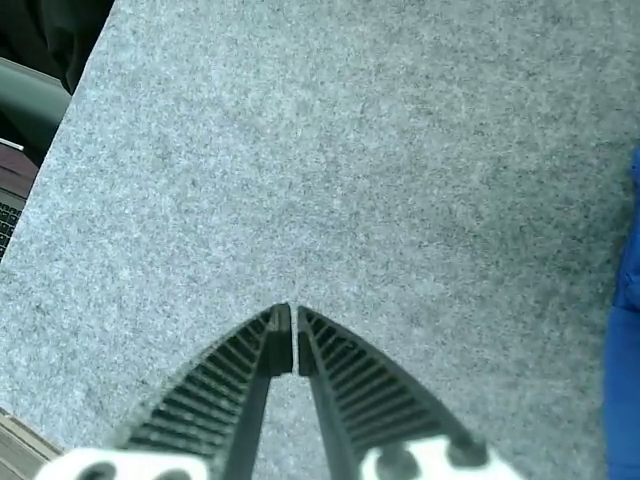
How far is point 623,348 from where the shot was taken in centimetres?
24.4

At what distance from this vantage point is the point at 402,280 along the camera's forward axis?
28.2cm

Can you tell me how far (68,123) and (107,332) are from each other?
0.554ft

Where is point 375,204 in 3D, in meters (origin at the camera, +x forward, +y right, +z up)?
(0.291, 0.037, 0.023)

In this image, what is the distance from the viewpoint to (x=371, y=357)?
10.7cm

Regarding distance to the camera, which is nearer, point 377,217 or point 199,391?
point 199,391

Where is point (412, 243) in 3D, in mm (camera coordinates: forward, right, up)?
(283, 59, -2)

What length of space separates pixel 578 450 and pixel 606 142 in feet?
0.570

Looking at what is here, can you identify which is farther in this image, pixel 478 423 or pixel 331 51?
pixel 331 51

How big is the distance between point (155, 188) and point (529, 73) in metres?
0.263

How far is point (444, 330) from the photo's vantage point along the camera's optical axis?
0.897 feet

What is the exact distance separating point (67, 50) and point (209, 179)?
214 millimetres

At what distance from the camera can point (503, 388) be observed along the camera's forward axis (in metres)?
0.262

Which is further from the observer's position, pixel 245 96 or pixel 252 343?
pixel 245 96

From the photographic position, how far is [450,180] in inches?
11.03

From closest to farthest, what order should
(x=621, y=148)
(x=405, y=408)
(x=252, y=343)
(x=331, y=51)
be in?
(x=405, y=408) < (x=252, y=343) < (x=621, y=148) < (x=331, y=51)

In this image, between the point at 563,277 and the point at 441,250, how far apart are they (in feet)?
0.225

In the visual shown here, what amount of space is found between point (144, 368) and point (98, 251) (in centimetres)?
9.5

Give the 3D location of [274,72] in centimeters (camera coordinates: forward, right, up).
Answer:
(31.9, -3.1, 11.8)

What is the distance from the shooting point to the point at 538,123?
0.887 ft

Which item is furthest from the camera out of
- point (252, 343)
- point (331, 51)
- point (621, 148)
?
point (331, 51)

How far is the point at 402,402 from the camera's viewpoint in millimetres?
92

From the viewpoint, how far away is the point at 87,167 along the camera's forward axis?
13.88 inches
